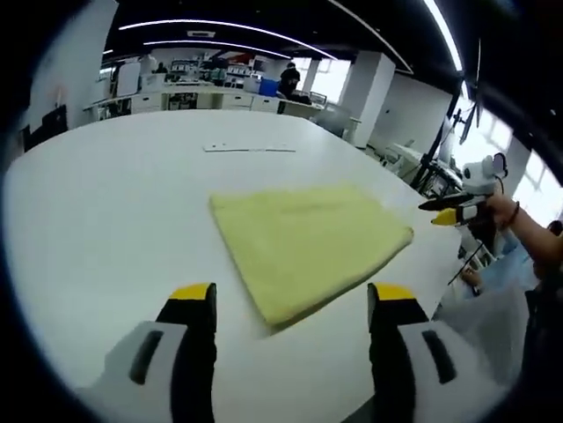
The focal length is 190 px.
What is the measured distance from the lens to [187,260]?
0.196 m

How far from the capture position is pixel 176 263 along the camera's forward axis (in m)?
0.187

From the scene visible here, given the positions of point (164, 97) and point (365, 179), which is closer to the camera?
point (365, 179)

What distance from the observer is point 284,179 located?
41.1cm

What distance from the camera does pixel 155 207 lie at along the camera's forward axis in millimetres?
241

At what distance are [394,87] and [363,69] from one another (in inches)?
48.99

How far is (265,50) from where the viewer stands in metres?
4.879

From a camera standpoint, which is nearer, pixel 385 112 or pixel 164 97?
pixel 164 97

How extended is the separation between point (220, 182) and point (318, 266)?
235mm

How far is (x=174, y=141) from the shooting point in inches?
17.43

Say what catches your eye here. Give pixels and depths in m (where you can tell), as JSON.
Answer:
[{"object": "white table", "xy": [106, 202]}, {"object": "pale yellow garment", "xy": [308, 242], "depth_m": 0.274}, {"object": "person", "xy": [290, 79], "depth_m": 3.407}]

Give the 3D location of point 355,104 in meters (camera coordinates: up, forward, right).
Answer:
(2.506, 3.852, 1.602)

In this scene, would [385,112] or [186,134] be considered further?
[385,112]

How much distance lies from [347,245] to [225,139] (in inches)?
18.12

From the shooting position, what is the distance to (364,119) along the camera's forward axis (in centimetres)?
393.4

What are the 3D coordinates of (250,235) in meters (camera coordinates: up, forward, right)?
(-0.039, 0.251, -0.055)

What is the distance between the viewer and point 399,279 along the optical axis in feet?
0.833

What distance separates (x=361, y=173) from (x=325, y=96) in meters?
4.541
